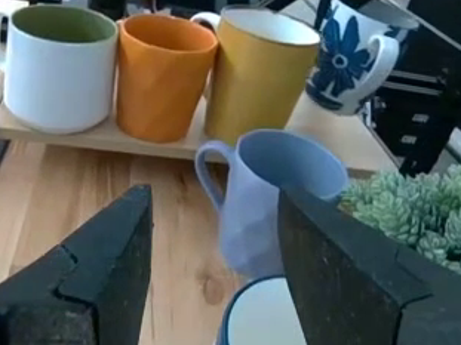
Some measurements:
Distance (the orange mug located at (150, 73), the white mug located at (58, 59)) ... 3.0 inches
real length of the orange mug located at (150, 73) ... 4.8 inches
the white mug located at (58, 59) measured width ... 3.8 inches
the orange mug located at (150, 73) width, estimated ... 3.0 inches
